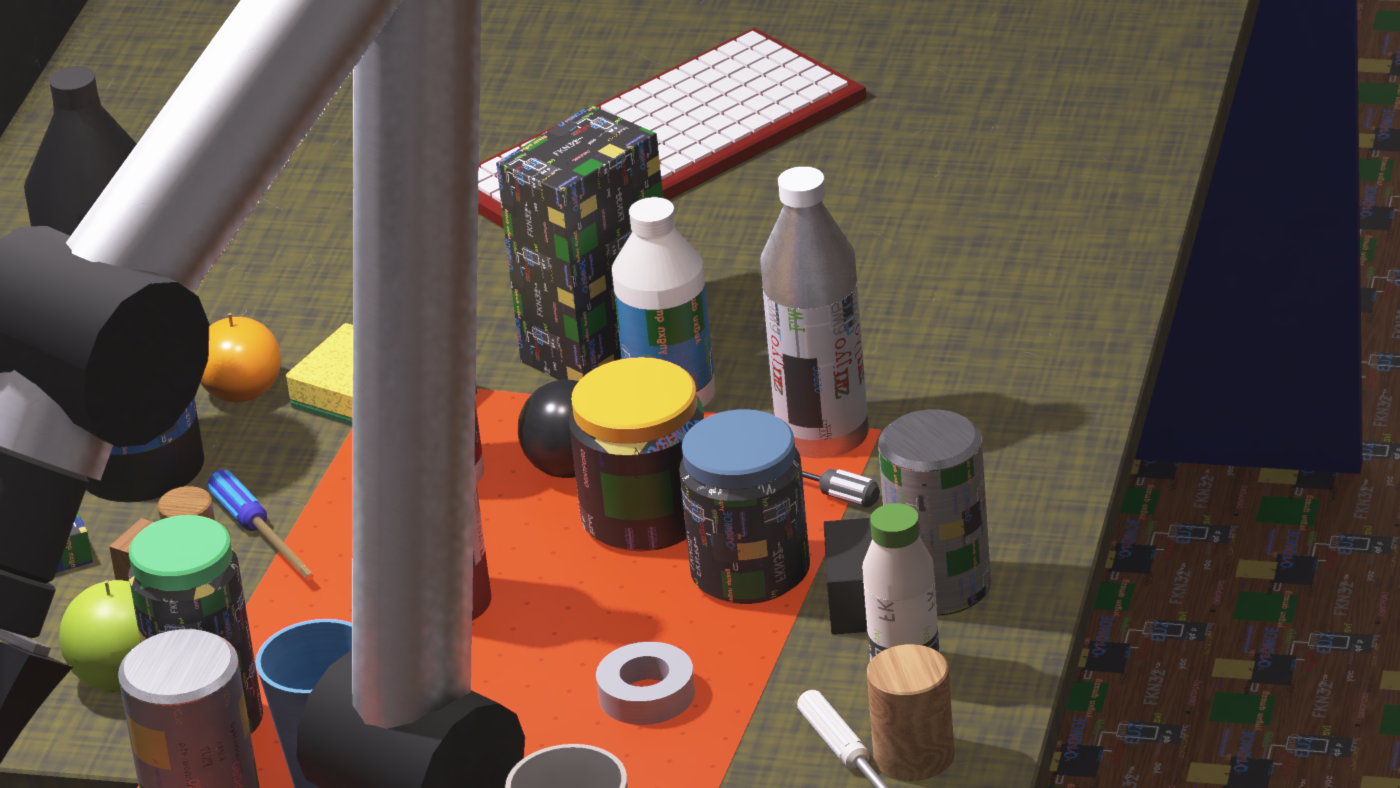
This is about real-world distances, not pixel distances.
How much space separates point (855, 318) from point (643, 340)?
0.515 ft

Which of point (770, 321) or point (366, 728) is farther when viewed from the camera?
point (770, 321)

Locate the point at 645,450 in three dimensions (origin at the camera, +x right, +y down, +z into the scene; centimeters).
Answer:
(-3.6, 3.7, 331.4)

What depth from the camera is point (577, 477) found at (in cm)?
336.1

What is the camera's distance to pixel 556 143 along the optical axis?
3484 mm

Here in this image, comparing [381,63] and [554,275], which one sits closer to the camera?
[381,63]

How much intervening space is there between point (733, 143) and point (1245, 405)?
3.725 ft

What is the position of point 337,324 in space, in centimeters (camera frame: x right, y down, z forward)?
(-25.9, -5.0, 362.4)

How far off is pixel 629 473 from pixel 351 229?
48.8cm

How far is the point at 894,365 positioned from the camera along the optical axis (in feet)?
11.556

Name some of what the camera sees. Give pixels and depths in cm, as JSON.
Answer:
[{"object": "can", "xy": [187, 712], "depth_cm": 310.0}, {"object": "bottle", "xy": [813, 322], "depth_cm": 337.4}]

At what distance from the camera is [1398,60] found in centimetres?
538.8

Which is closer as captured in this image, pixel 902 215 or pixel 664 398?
pixel 664 398

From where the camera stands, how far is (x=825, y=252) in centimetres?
335.6

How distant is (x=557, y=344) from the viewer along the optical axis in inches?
138.63

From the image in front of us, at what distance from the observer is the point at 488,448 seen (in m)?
3.479

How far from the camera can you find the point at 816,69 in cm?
382.8

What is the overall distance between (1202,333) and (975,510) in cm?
151.7
